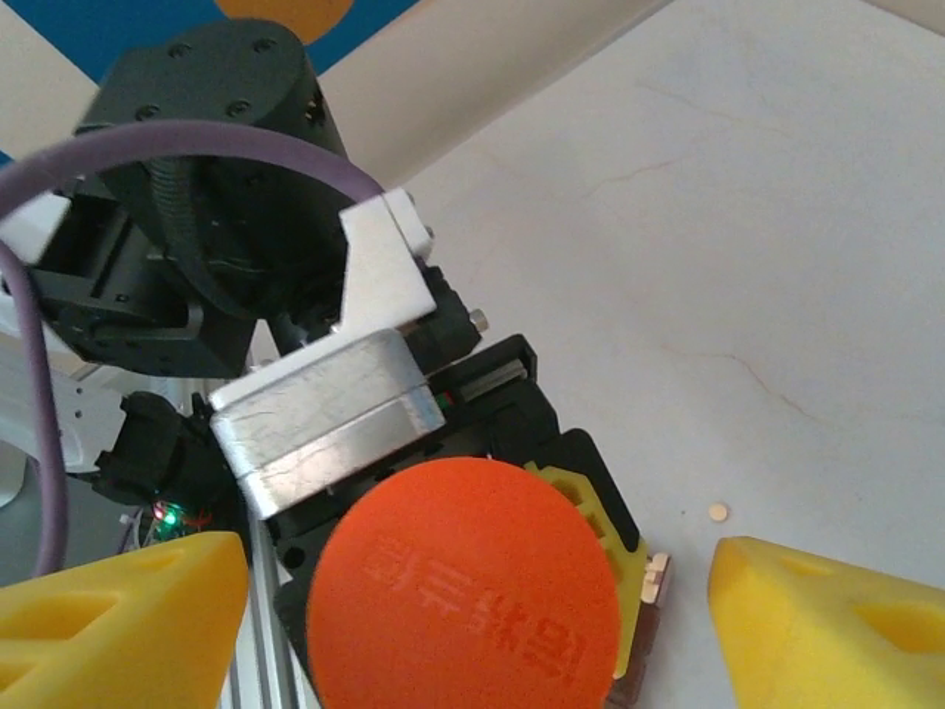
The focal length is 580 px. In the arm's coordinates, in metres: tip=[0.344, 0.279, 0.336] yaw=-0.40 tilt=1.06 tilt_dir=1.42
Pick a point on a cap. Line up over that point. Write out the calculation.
Cap: pixel (461, 593)
Going straight down, the gripper lands at: (477, 562)
Offset right in the picture ≈ 0.001 m
Offset up in the picture ≈ -0.006 m
Picture right, in the arm's axes = (cos(yaw), sin(yaw)) = (cos(-0.40), sin(-0.40)) = (0.921, -0.389)
Picture up, in the arm's axes = (-sin(yaw), cos(yaw)) = (0.389, 0.921)
Move = offset right · picture right + offset up · picture up = 0.001 · (0.921, -0.389) + (-0.006) · (0.389, 0.921) = (-0.001, -0.006) m
Goal = tip + move = (0.344, 0.279) + (-0.001, -0.006) = (0.343, 0.273) m
Distance to move = √((-0.001)² + (-0.006)²) = 0.006 m
Lined up already (within 0.02 m)? 0.006 < 0.02, so yes
